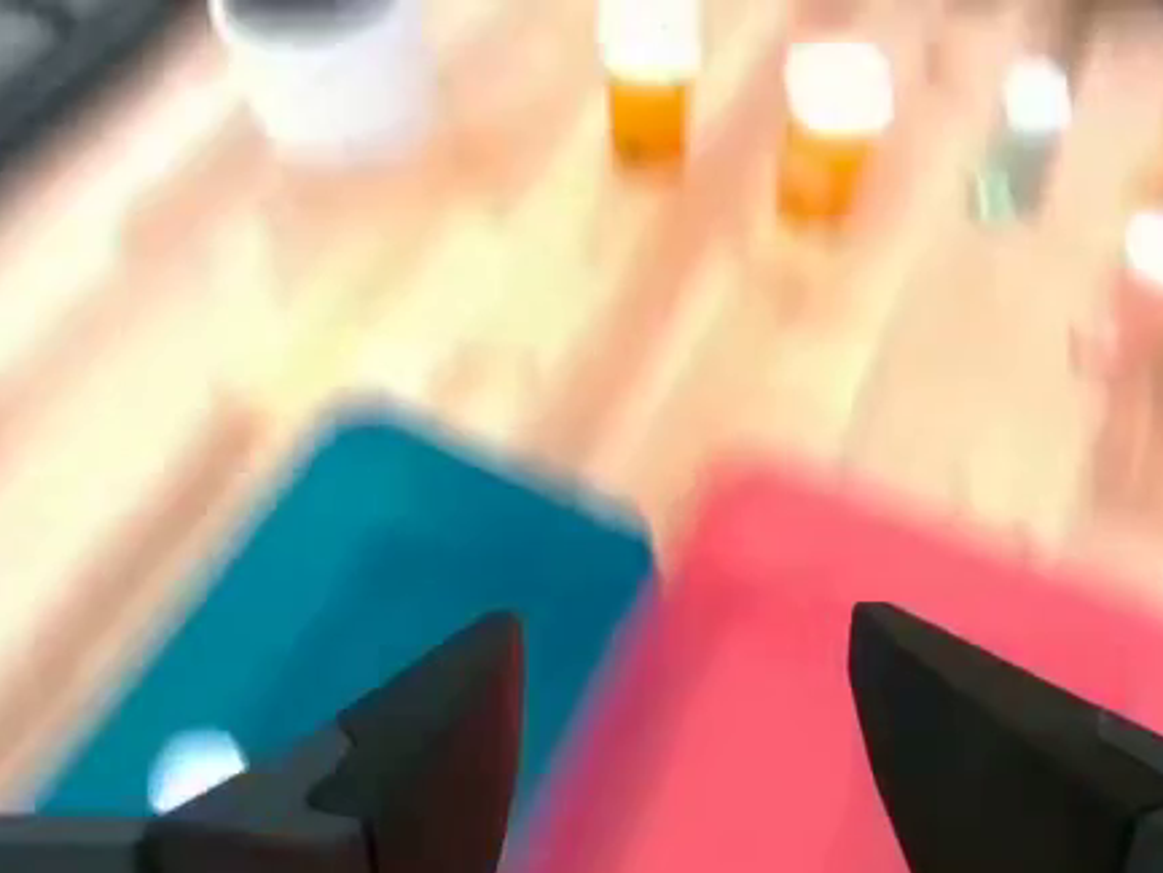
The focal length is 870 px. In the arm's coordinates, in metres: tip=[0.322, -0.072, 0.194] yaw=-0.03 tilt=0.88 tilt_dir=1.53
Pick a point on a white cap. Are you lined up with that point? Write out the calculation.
White cap: at (836, 68)
Spot straight below the gripper: (625, 866)
Offset right in the picture ≈ 0.096 m
Offset up in the picture ≈ 0.317 m
Picture right, in the arm's axes = (cos(yaw), sin(yaw)) = (cos(-0.03), sin(-0.03)) = (1.000, -0.030)
Picture up, in the arm's axes = (-sin(yaw), cos(yaw)) = (0.030, 1.000)
Move = offset right × picture right + offset up × picture up = 0.096 × (1.000, -0.030) + 0.317 × (0.030, 1.000) = (0.106, 0.314) m
Goal = tip + move = (0.322, -0.072) + (0.106, 0.314) = (0.428, 0.242) m
Distance to move = √(0.106² + 0.314²) = 0.331 m
Lined up (within 0.02 m)? 0.331 ≥ 0.02, so no
